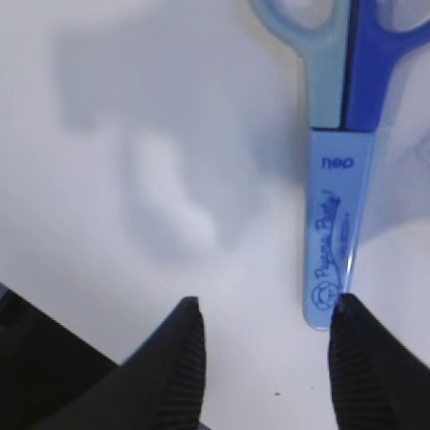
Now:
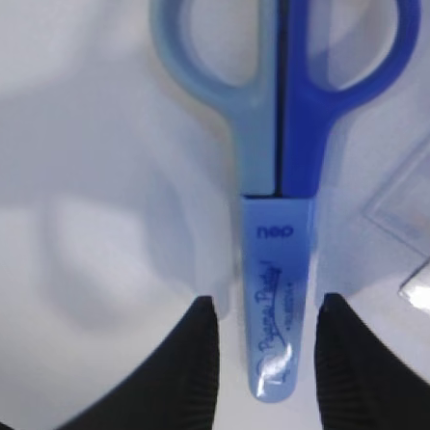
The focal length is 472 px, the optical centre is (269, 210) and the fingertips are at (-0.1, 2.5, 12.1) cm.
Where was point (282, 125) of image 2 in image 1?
[351, 63]
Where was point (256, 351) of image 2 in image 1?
[312, 278]
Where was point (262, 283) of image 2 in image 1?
[322, 212]
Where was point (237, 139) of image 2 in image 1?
[310, 75]
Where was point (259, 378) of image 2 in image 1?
[313, 305]
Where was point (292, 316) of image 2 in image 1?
[347, 246]
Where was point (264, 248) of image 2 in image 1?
[327, 178]
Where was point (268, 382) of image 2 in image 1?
[321, 310]
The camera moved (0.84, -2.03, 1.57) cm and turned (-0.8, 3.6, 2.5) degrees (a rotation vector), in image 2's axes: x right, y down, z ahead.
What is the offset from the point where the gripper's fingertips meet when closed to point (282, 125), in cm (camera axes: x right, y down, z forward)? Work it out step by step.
Match in image 1: (351, 63)
Lens distortion: small
With the camera's turn undone = (351, 63) rotated by (0.8, -3.6, -2.5) degrees = (314, 54)
Disparity in y = 54 − 125 = -71 px
Pixels from centre = 54 − 210 = -156 px
Depth = (focal length × move down − pixels from centre × move ahead) ÷ disparity = (472 × (-2.03) − (-156) × 1.57) ÷ (-71) = (-958.16 − (-244.92)) ÷ (-71) = -713.24 ÷ (-71) = 10.0 cm
Right of the camera = (x − centre x) × depth ÷ focal length = (282 − 269) × 10.0 ÷ 472 = 0.3 cm
Down from the camera = (y − centre y) × depth ÷ focal length = (125 − 210) × 10.0 ÷ 472 = -1.8 cm
From the fingertips = (right, down, depth) − fingertips = (0.3, -1.8, 10.0) − (-0.1, 2.5, 12.1) = (0.4, -4.3, -2.1) cm
Would closing now pinch that exact spot? no
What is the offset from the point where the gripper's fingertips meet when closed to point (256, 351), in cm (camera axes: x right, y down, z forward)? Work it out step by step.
Match in image 1: (312, 278)
Lens distortion: small
With the camera's turn undone = (312, 278) rotated by (0.8, -3.6, -2.5) degrees = (285, 270)
Disparity in y = 270 − 351 = -81 px
Pixels from centre = 270 − 210 = 60 px
Depth = (focal length × move down − pixels from centre × move ahead) ÷ disparity = (472 × (-2.03) − 60 × 1.57) ÷ (-81) = (-958.16 − 94.2) ÷ (-81) = -1052.36 ÷ (-81) = 13.0 cm
Right of the camera = (x − centre x) × depth ÷ focal length = (256 − 269) × 13.0 ÷ 472 = -0.4 cm
Down from the camera = (y − centre y) × depth ÷ focal length = (351 − 210) × 13.0 ÷ 472 = 3.9 cm
From the fingertips = (right, down, depth) − fingertips = (-0.4, 3.9, 13.0) − (-0.1, 2.5, 12.1) = (-0.3, 1.4, 0.9) cm
Would closing now pinch that exact spot? maybe
